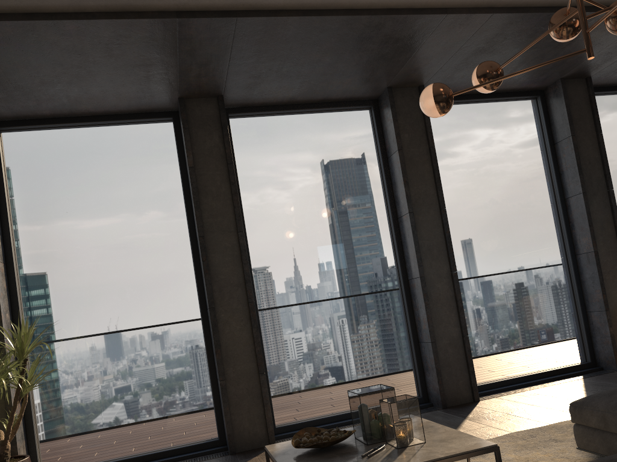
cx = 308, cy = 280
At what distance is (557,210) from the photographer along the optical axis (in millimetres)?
5610

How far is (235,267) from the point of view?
4496 millimetres

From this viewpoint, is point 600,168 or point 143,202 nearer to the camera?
point 143,202

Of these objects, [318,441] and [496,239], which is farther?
[496,239]

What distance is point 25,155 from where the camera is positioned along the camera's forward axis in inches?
175

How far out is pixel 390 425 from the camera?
2599mm

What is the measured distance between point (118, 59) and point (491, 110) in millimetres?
3719

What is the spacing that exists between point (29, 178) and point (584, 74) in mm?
5380

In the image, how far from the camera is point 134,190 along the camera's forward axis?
4.63m

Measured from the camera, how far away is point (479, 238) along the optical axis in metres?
5.36

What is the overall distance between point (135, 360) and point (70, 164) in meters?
1.75

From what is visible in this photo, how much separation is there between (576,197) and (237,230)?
349cm

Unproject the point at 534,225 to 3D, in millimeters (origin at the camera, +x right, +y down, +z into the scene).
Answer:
(2344, -560, 5528)

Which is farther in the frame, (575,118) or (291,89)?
(575,118)

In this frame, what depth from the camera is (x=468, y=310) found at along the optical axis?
5.26m

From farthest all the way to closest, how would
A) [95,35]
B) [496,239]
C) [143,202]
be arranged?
[496,239] → [143,202] → [95,35]

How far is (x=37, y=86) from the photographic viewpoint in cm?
394

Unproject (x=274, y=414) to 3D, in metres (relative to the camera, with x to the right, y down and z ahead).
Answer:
(-0.30, 1.20, 4.71)

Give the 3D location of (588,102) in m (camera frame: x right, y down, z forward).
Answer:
(2.91, -1.84, 5.52)

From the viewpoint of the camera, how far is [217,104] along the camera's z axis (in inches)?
181

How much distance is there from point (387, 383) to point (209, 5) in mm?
3439

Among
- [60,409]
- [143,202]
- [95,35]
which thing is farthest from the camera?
[143,202]

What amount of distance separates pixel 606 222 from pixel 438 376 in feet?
8.04
